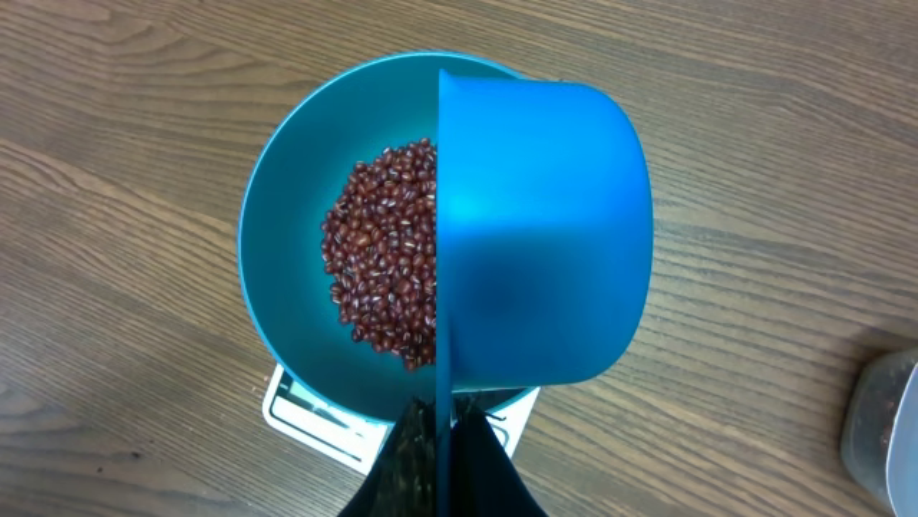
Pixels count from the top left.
Query: The blue scoop near (x=542, y=184): how long? [centimeters] No need to be exact. Just the number.
Result: 7
Query: Any idea how far the scale near (x=346, y=437) is from the bowl near (x=367, y=112)? [centimeters] No need to be exact. Just the number.
Result: 19
Query: Depth reading at the bowl near (x=367, y=112)? [centimeters] No need to be exact. Just the number.
Result: 24
